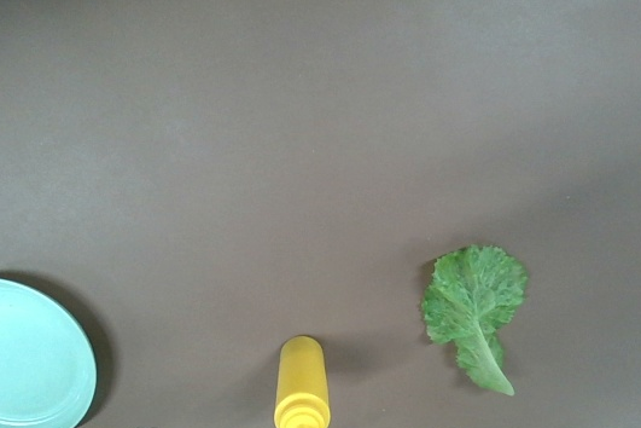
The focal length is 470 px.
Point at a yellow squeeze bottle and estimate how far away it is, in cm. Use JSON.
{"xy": [303, 393], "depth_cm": 39.5}
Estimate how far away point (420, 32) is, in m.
0.45
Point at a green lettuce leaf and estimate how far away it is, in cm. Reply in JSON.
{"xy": [472, 307], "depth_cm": 49.9}
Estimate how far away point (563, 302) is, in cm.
52.9
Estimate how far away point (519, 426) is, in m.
0.57
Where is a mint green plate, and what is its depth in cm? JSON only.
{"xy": [10, 362], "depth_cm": 50.8}
